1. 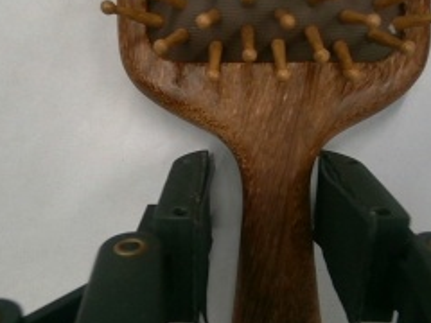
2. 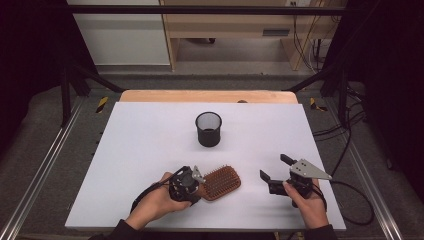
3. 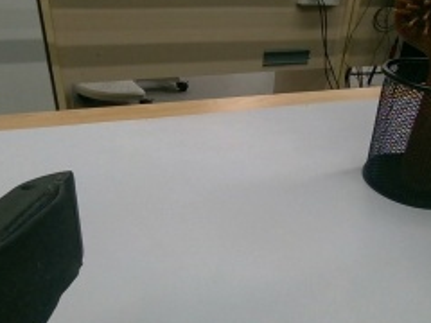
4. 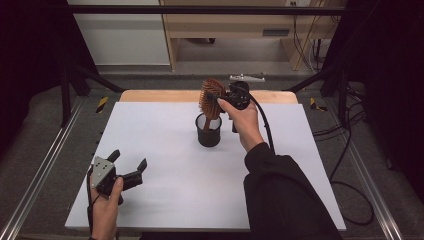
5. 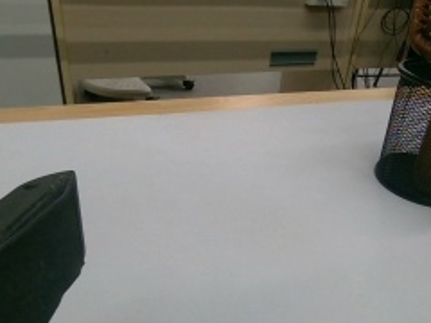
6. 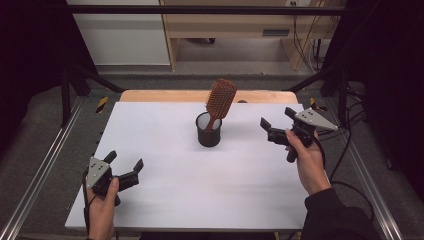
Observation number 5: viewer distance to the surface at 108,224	10.4 in
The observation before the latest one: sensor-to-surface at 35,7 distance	47.9 in
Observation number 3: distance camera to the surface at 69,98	58.2 in
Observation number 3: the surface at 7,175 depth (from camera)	12.6 in
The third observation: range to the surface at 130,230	10.5 in
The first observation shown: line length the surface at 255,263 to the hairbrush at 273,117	1.2 in
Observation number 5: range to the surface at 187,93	85.9 in
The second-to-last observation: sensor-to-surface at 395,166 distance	12.4 in
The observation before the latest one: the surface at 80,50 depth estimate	53.4 in
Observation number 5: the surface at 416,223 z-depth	11.3 in
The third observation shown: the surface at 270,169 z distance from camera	13.6 in
